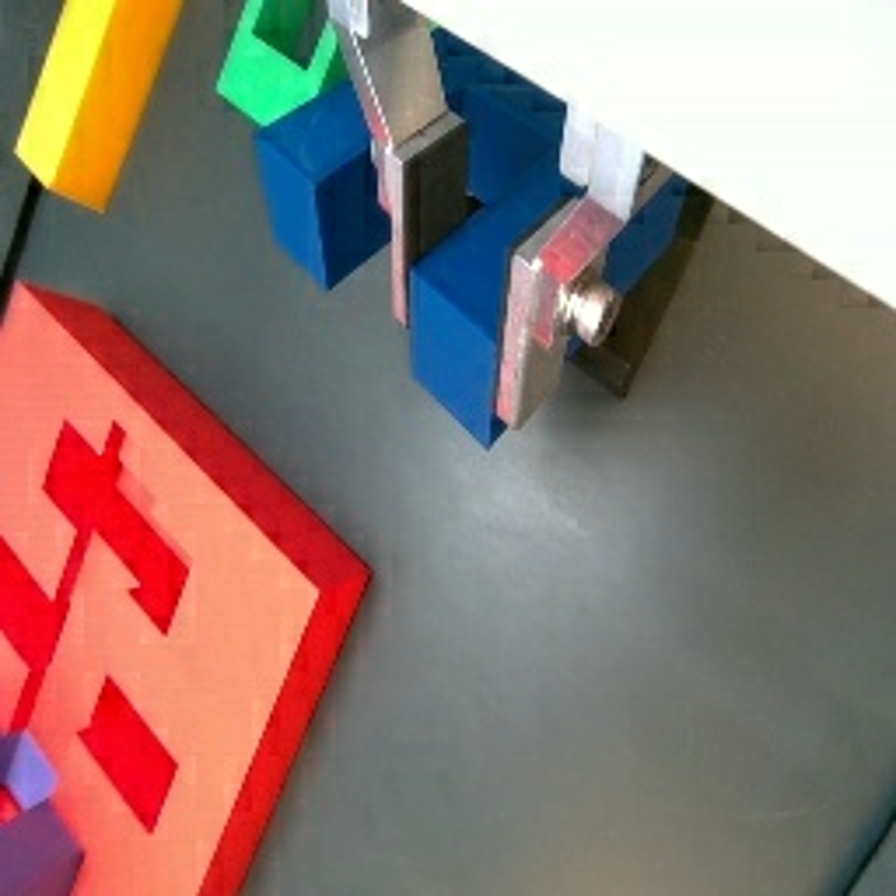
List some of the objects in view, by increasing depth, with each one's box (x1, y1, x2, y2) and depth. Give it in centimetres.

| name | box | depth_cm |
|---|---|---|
| red puzzle board | [0, 284, 368, 896] | 27.9 |
| green block | [217, 0, 346, 126] | 30.5 |
| yellow block | [18, 0, 182, 210] | 32.2 |

